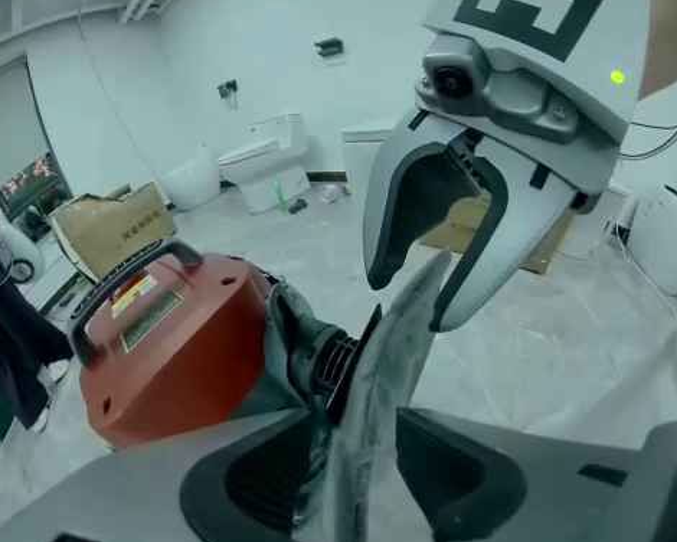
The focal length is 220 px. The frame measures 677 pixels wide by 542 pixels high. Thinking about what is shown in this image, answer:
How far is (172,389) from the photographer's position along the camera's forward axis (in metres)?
0.10

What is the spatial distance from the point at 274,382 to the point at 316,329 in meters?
0.06

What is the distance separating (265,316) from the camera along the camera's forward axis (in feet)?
0.55

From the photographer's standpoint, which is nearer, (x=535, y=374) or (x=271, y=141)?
(x=535, y=374)

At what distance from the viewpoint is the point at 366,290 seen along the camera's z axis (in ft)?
2.55

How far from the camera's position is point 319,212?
140.4 centimetres

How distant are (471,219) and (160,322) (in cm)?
94.7

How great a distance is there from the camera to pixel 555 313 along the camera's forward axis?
0.55 metres

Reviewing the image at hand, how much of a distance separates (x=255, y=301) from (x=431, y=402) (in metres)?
0.49

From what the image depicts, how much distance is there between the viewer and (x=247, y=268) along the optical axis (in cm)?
18.6

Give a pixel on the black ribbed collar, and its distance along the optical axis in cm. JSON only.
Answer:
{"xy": [329, 358], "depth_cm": 14.4}

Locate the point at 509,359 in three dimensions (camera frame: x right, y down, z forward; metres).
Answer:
(0.479, 0.236, 0.472)

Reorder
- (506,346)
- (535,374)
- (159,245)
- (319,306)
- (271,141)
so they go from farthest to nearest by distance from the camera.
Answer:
1. (271,141)
2. (319,306)
3. (506,346)
4. (535,374)
5. (159,245)

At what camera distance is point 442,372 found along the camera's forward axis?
0.49 metres

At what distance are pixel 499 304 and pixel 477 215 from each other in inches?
13.93

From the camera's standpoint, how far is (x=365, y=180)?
94.1 cm

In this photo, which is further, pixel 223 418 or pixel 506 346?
pixel 506 346

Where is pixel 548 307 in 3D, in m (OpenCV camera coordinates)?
(0.746, 0.105, 0.574)
